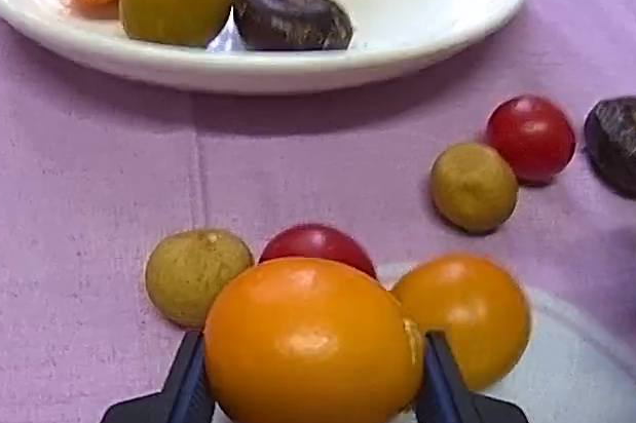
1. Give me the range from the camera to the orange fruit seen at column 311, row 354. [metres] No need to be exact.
about 0.10 m
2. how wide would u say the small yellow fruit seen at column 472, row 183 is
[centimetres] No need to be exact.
about 3 cm
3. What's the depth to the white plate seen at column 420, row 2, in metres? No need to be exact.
about 0.26 m
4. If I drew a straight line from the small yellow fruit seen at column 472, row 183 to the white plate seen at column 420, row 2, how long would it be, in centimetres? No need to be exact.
about 11 cm
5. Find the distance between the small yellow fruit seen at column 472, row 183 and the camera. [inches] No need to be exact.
about 7 in
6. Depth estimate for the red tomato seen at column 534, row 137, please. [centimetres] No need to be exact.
about 20 cm
